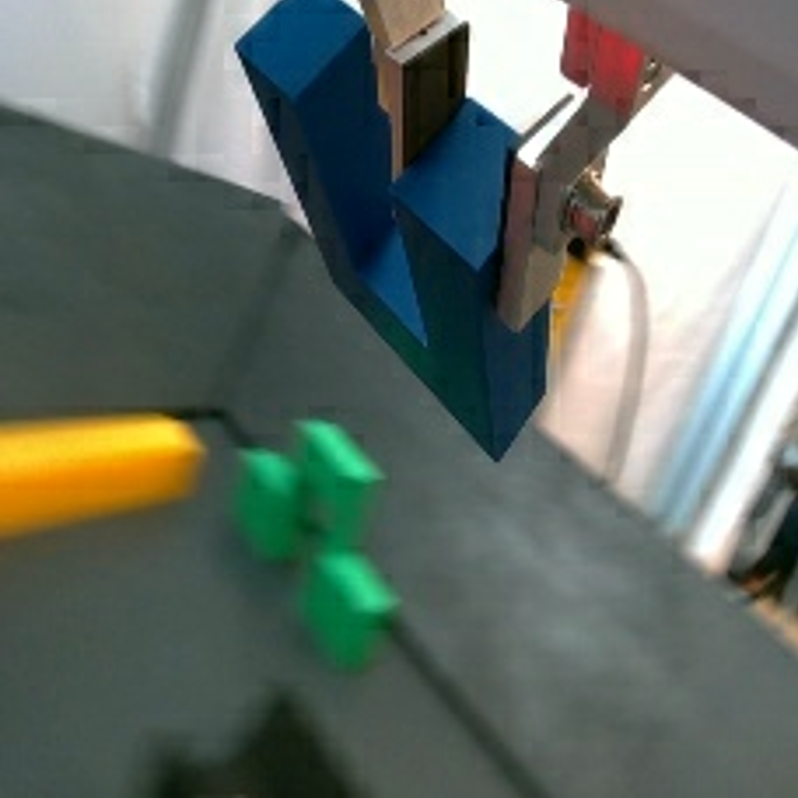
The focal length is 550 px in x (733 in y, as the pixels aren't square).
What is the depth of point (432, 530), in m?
0.509
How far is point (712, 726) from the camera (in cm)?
41.7
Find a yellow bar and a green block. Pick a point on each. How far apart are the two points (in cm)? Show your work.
Yellow bar: pixel (50, 474), depth ~ 36.9 cm
Green block: pixel (348, 607), depth ~ 41.2 cm
Offset across the image ~ 21.2 cm
Depth offset = 41.2 - 36.9 = 4.3 cm
Distance = sqrt(offset across the image**2 + depth offset**2) = sqrt(21.2**2 + 4.3**2) = 21.6 cm
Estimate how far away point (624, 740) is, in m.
0.418
